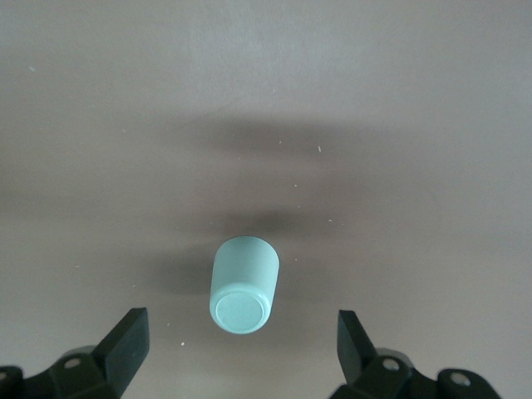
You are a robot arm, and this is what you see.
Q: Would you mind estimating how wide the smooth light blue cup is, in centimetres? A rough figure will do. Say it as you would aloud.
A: Six centimetres.
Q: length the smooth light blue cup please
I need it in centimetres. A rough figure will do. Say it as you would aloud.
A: Ten centimetres.
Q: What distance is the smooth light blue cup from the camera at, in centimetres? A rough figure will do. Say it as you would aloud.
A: Thirty-two centimetres.
